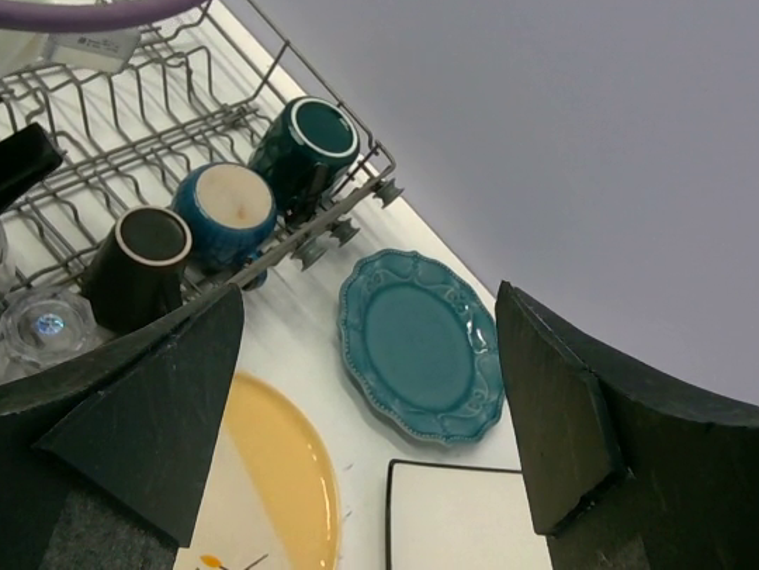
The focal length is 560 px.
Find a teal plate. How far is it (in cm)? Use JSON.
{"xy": [418, 330], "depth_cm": 56.7}
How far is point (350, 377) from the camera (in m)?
0.501
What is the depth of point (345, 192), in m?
0.620
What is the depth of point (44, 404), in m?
0.070
